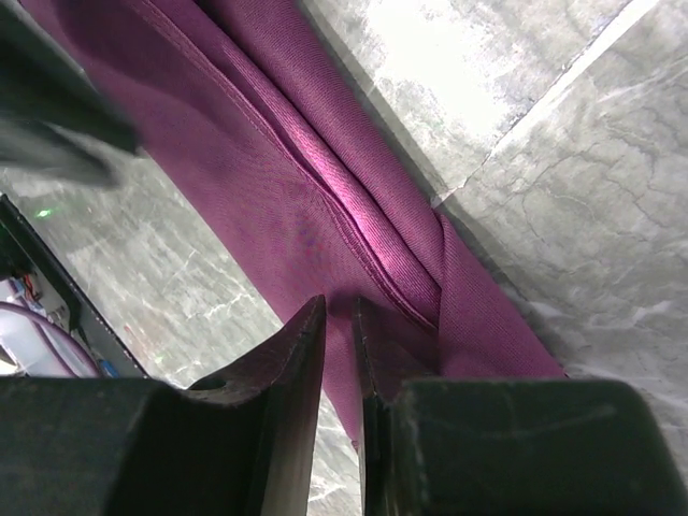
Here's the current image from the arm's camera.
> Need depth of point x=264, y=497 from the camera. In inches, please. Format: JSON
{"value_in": 2.6}
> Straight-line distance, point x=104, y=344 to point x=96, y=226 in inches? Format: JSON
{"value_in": 5.9}
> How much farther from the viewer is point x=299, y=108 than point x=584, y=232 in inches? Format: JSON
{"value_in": 0.8}
